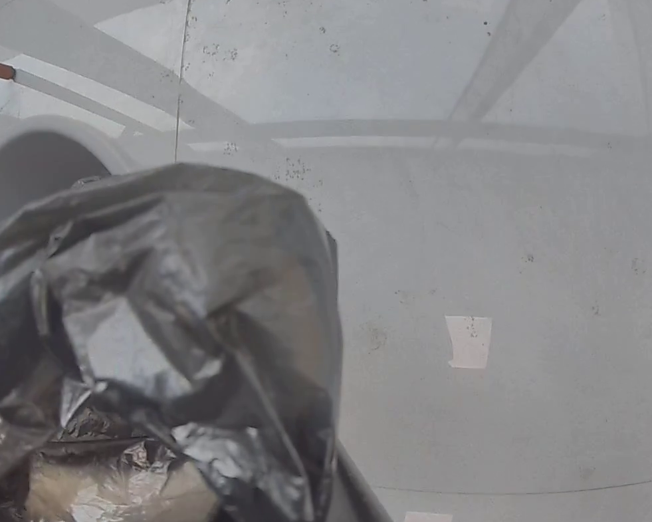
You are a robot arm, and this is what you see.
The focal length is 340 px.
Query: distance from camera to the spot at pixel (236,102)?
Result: around 0.375 metres
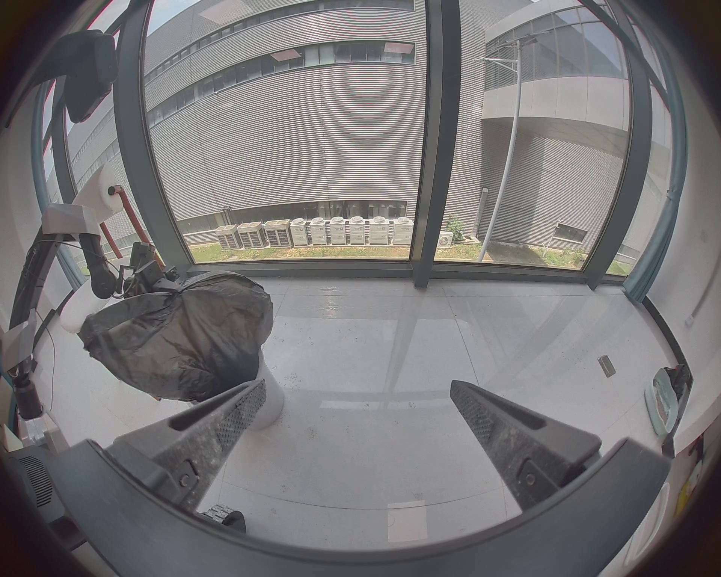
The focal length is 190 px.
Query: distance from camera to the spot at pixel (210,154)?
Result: around 0.726 metres
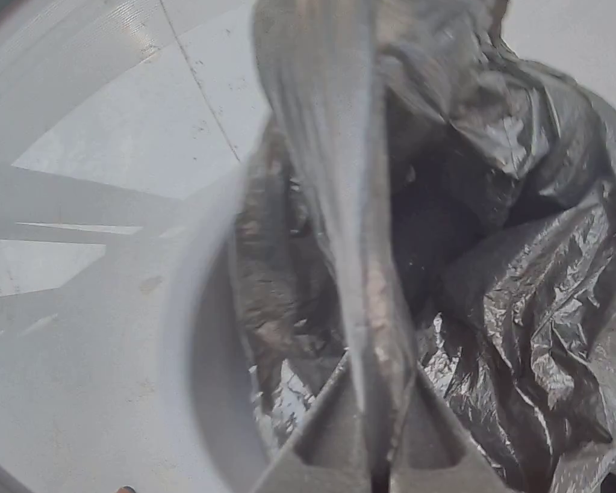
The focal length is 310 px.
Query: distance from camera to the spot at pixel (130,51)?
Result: around 0.333 metres
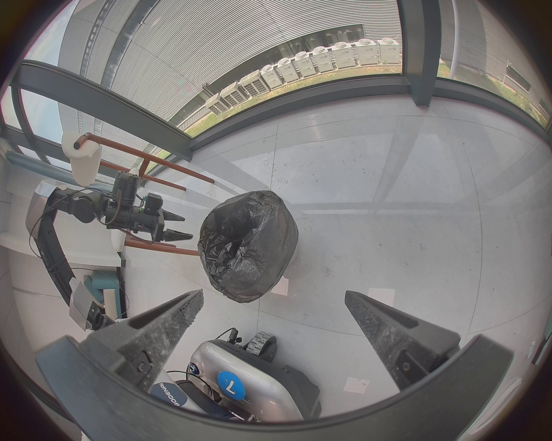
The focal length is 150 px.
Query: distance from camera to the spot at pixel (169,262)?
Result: around 0.984 metres
